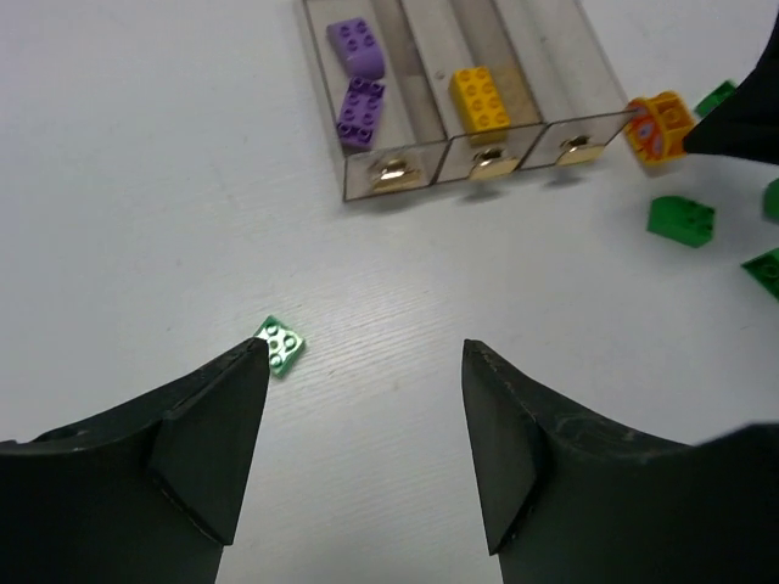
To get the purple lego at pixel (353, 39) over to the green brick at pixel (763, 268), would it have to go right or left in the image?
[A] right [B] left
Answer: A
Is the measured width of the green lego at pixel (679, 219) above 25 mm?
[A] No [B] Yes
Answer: B
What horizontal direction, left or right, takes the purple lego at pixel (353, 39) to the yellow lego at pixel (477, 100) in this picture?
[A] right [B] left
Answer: A
